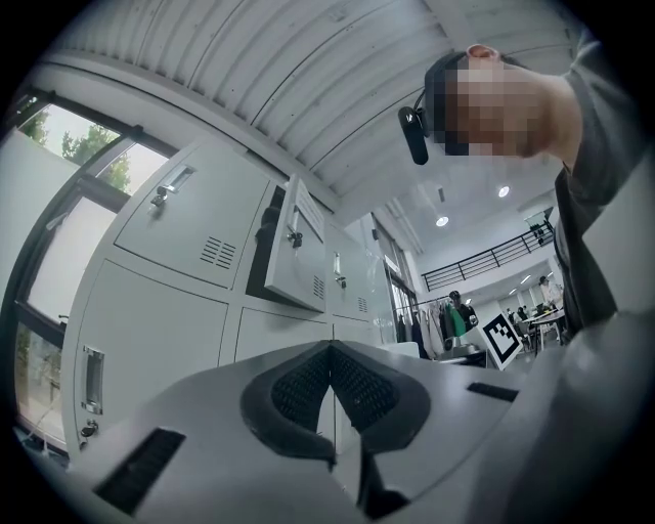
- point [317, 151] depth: 132.8 centimeters.
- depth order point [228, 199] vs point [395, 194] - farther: Point [395, 194].
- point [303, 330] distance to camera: 39.5 centimeters.
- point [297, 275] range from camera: 37.6 centimeters.
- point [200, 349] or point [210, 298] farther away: Point [210, 298].
